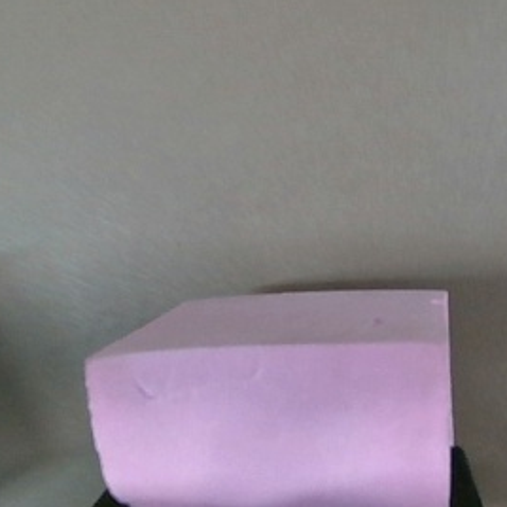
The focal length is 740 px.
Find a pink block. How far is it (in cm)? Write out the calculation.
Position in the image: (273, 430)
Endpoints: (104, 476), (449, 476)
Size in the image = 449 - 104 = 345 px
Actual size ≈ 5.9 cm
Distance = focal length · actual size / size in the image = 740 · 5.9 / 345 = 12.7 cm
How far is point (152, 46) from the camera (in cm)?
20.6
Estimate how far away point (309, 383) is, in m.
0.12
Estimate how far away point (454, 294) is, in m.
0.19
